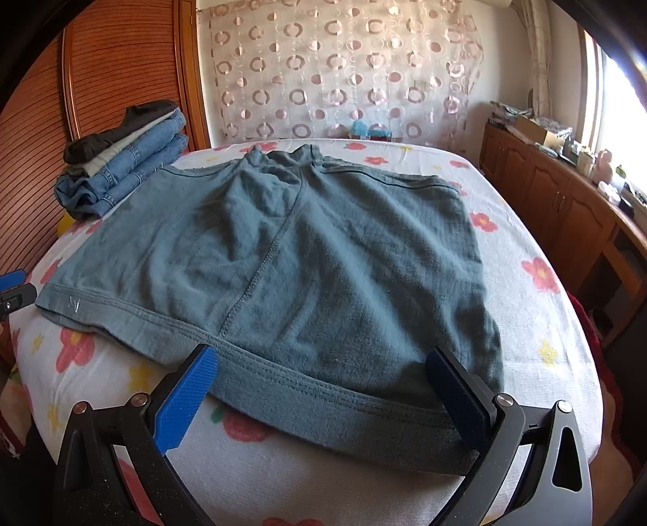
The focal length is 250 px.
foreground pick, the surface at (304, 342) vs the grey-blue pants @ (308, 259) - the surface at (304, 342)
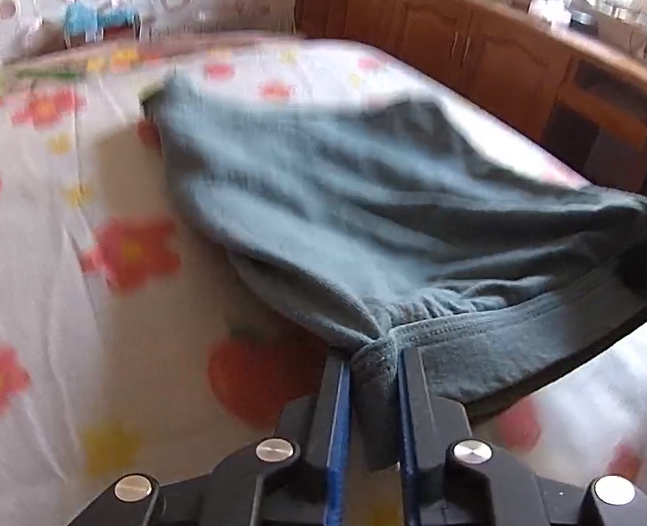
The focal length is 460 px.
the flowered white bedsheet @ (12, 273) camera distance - 20.6 cm
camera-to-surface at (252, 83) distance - 39.7 cm
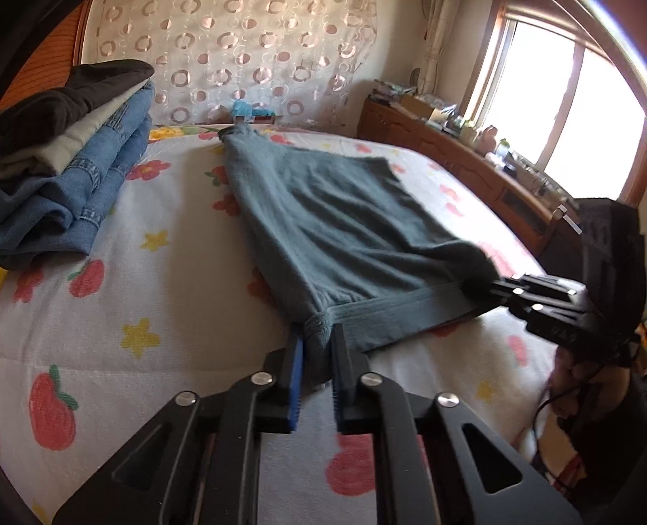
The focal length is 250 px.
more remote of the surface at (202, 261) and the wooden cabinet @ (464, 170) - the wooden cabinet @ (464, 170)
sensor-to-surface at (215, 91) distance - 137.1 cm
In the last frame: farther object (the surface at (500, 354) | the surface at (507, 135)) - the surface at (507, 135)
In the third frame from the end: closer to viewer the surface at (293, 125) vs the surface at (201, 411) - the surface at (201, 411)
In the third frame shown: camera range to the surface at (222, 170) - 23.8 cm
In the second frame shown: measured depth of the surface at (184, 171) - 25.4 cm
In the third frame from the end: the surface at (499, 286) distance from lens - 14.6 cm
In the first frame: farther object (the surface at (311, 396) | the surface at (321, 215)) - the surface at (321, 215)
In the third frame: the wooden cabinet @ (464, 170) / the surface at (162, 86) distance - 210.3 cm
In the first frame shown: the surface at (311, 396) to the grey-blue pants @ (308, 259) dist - 8.7 cm
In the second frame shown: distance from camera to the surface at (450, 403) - 9.2 cm
